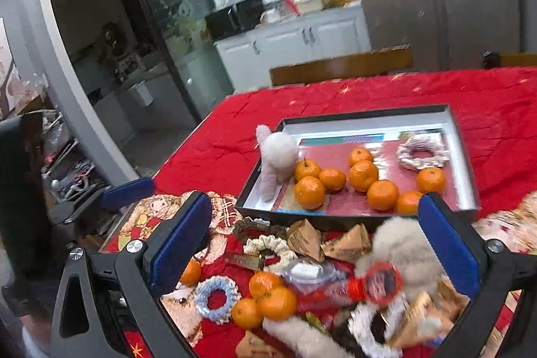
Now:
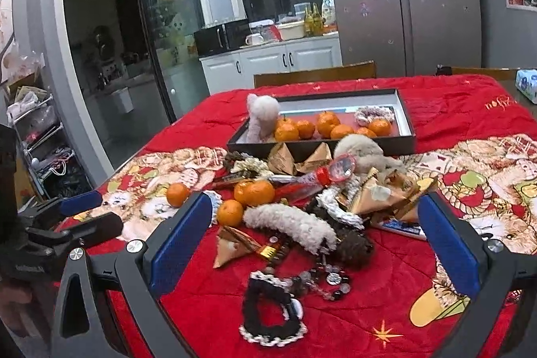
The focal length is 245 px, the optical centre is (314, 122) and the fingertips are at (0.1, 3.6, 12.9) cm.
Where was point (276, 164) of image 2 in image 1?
[297, 247]
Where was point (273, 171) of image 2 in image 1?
[295, 252]
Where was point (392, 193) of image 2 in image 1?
[443, 323]
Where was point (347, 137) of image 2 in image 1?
[390, 224]
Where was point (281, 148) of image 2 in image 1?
[303, 226]
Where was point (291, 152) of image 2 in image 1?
[316, 227]
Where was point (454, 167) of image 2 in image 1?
[518, 245]
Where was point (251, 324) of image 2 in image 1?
out of view
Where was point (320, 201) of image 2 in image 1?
[353, 333]
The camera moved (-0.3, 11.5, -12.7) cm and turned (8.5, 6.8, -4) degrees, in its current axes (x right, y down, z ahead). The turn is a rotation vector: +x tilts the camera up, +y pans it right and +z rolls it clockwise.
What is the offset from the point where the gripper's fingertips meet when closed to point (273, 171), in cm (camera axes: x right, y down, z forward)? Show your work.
Match in image 1: (295, 252)
Lens distortion: too large to triangulate
Depth ≈ 35.8 cm
Right of the camera ≈ -6.1 cm
Down from the camera ≈ 7.3 cm
Offset = (right, down, depth) − fingertips = (-6.1, 7.3, 35.8) − (0.1, 3.6, 12.9) = (-6.2, 3.7, 22.9) cm
Between the fingers? no
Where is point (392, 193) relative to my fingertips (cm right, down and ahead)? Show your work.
Match in image 1: (443, 323)
Lens distortion: too large to triangulate
Depth ≈ 23.7 cm
Right of the camera ≈ 8.1 cm
Down from the camera ≈ 7.3 cm
Offset = (right, down, depth) − fingertips = (8.1, 7.3, 23.7) − (0.1, 3.6, 12.9) = (8.0, 3.7, 10.8) cm
Between the fingers? no
